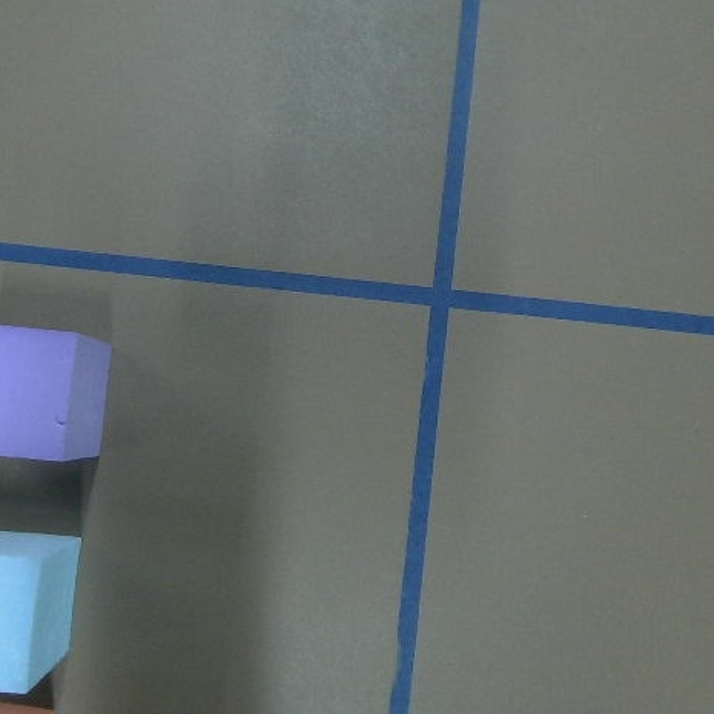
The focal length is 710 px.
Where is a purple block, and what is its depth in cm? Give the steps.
Location: (23, 392)
Edge pixels: (15, 456), (29, 329)
Size in the image = sqrt((29 - 15)**2 + (456 - 329)**2) = 128 px
Physical size ~ 5.9 cm
Distance from the camera = focal length * physical size / size in the image = 710 * 5.9 / 128 = 32.7 cm
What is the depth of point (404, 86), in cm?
39.9
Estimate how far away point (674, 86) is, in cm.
39.4
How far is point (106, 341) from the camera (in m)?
0.390
